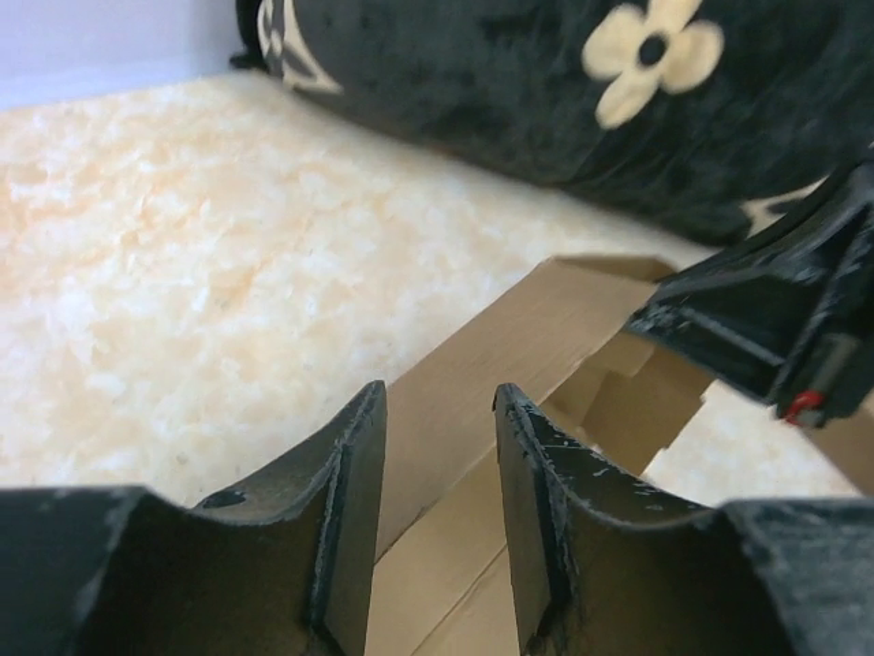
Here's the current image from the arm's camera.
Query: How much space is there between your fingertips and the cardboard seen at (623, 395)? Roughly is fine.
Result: Close to 23 cm.
